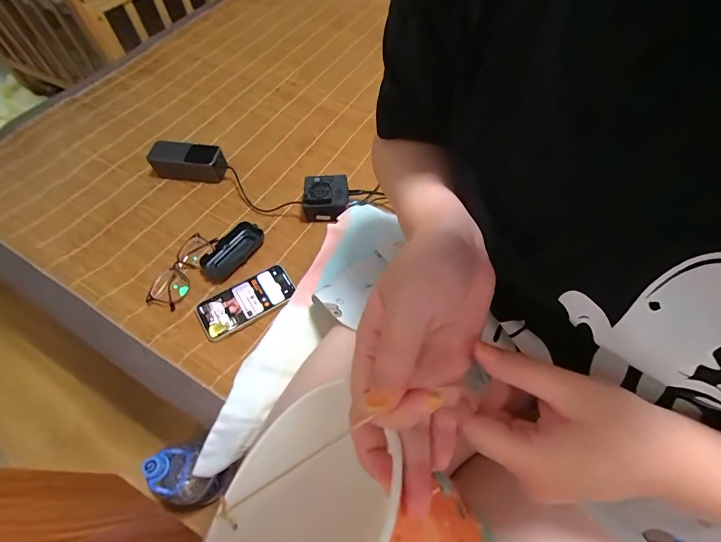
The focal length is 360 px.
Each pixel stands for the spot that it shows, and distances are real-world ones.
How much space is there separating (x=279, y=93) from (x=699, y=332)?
894 millimetres

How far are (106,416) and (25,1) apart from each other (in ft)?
3.31

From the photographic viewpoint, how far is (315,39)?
3.305 feet

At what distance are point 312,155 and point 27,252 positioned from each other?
0.51 m

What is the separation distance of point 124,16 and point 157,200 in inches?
22.65

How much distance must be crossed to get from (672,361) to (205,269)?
0.59m

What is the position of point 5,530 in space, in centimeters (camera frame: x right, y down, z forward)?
(-36.4, 26.6, 39.2)

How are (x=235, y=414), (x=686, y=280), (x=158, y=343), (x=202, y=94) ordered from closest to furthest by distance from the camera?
(x=686, y=280) < (x=235, y=414) < (x=158, y=343) < (x=202, y=94)

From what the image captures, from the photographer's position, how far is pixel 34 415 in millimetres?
880

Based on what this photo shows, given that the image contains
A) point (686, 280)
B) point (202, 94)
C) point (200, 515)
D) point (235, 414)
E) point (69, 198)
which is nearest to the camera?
point (686, 280)

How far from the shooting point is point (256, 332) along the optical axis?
56.4cm

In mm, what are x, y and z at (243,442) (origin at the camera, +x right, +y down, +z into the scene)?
(-137, 201, 436)

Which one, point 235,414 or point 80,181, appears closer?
point 235,414

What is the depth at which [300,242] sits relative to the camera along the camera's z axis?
25.41 inches

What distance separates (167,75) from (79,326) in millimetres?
651

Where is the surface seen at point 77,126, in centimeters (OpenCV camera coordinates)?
(-61.1, -31.2, 80.1)

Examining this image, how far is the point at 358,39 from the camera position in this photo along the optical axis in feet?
3.22

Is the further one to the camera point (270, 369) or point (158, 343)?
point (158, 343)

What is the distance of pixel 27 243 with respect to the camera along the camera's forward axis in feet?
2.07

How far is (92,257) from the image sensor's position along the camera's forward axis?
62.2cm

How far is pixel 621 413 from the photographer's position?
0.660 feet

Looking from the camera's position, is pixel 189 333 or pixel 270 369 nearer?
pixel 270 369

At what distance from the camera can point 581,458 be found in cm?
19.4
